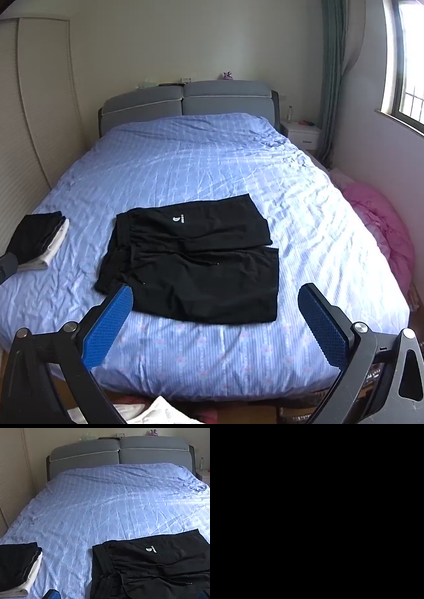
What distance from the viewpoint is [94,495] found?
1.23 m

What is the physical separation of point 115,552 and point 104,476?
107.0cm

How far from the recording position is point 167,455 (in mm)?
1830

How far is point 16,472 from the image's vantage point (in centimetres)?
197.7

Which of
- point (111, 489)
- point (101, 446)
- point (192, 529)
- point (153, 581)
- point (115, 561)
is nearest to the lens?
point (153, 581)

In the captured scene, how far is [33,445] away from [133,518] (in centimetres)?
212.4

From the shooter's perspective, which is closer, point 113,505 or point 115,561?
point 115,561

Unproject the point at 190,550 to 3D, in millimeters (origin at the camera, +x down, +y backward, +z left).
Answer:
(140, -595, -349)

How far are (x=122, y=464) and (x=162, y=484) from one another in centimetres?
63.1

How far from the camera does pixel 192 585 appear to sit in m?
0.46

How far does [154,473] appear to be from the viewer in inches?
60.73

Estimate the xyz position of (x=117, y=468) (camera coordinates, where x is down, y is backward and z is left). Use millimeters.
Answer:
(-474, -1702, -116)

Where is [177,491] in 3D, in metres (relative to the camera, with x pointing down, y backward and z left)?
(-0.187, -1.178, -0.547)

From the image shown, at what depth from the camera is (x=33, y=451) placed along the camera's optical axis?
2.25m

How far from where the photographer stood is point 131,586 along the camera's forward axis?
0.49m

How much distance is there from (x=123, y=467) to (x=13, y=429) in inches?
64.00

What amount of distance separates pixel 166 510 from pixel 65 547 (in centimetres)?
60.0

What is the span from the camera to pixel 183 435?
197.8 cm

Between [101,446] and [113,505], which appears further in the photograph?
[101,446]

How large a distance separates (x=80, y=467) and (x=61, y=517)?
1.12 meters

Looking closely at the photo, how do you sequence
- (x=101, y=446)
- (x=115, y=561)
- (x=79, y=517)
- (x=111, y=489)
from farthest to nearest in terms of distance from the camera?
(x=101, y=446)
(x=111, y=489)
(x=79, y=517)
(x=115, y=561)

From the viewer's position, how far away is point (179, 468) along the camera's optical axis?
1644mm

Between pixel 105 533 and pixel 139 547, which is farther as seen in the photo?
pixel 105 533
